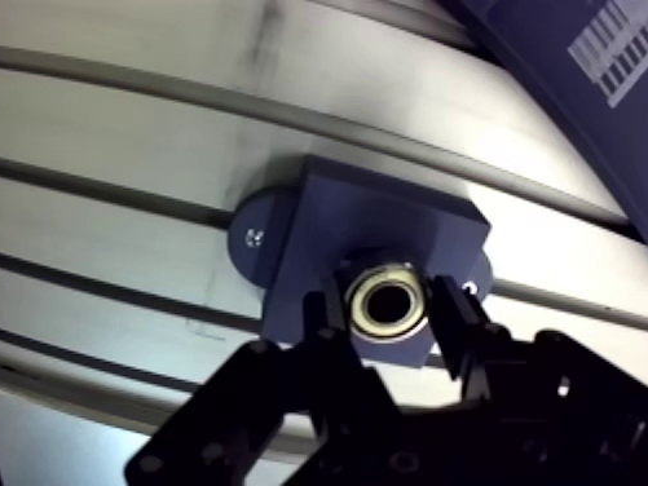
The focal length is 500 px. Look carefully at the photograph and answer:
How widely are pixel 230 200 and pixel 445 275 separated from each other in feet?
0.30

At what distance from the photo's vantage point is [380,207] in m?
0.18

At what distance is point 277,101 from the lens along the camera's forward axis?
0.622ft

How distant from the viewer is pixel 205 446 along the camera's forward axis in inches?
3.67

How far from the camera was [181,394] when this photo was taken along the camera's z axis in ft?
0.83

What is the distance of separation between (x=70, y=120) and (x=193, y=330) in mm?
113

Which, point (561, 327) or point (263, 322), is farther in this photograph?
point (561, 327)

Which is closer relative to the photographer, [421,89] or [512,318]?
[421,89]

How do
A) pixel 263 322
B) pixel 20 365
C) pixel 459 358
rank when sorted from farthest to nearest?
pixel 20 365 > pixel 263 322 > pixel 459 358

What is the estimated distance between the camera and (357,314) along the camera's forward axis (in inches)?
6.99

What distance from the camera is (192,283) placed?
218 millimetres

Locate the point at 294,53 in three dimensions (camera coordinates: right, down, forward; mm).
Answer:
(-11, -70, 175)

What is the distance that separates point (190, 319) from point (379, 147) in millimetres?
117

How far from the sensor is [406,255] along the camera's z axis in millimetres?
184

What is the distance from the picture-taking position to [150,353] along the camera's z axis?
23.6cm

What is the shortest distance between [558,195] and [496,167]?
3.8 centimetres

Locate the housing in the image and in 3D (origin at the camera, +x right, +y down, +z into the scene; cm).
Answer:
(331, 226), at (0.3, -0.6, 18.2)

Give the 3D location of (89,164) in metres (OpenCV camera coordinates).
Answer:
(-0.097, -0.033, 0.189)
